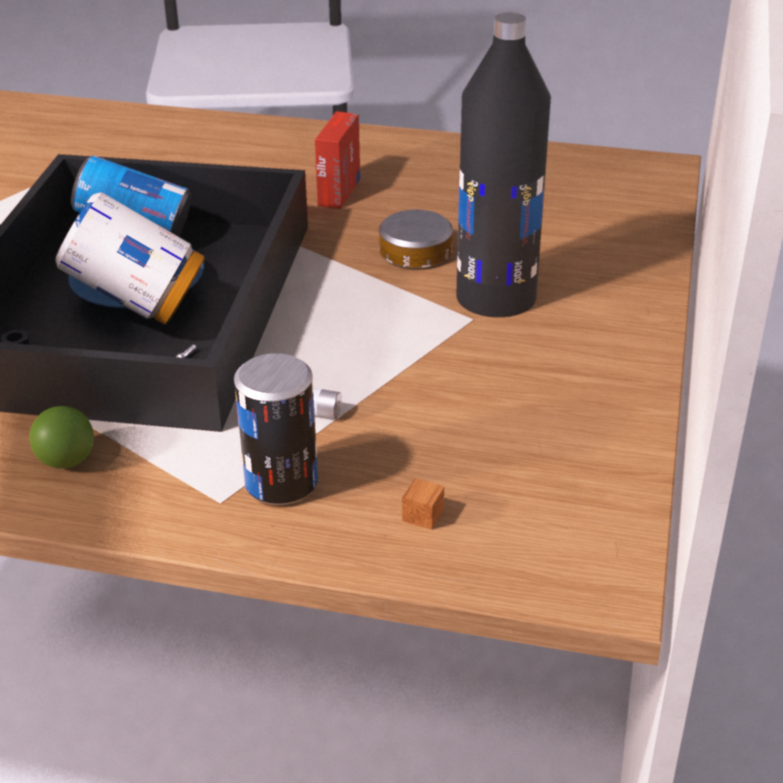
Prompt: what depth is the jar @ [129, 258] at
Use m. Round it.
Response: 1.3

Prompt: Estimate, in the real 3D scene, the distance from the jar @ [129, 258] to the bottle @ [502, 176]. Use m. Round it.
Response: 0.4

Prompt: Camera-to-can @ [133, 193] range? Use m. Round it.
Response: 1.4

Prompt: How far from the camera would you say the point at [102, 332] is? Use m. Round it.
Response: 1.3

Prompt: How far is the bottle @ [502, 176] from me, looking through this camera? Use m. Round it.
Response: 1.3

